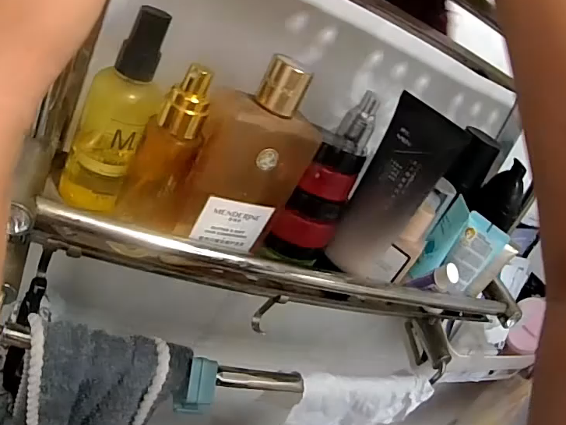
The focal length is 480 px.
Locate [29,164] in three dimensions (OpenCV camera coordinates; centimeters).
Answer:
(-15.6, -2.7, 26.6)

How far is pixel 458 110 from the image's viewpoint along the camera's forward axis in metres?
0.464

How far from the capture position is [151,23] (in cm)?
27.0

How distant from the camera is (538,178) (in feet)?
0.692

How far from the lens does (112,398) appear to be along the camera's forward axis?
351mm

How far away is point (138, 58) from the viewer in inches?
11.06

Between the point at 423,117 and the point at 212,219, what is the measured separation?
0.165 m

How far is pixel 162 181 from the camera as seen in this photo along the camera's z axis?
0.288m

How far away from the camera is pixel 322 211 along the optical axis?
1.132 ft

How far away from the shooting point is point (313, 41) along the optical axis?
38.2cm

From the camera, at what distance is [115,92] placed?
0.287 m

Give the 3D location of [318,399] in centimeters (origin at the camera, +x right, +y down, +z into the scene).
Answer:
(4.3, 18.2, 44.7)

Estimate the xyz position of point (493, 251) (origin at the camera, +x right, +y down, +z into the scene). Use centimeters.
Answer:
(19.9, 4.2, 41.7)
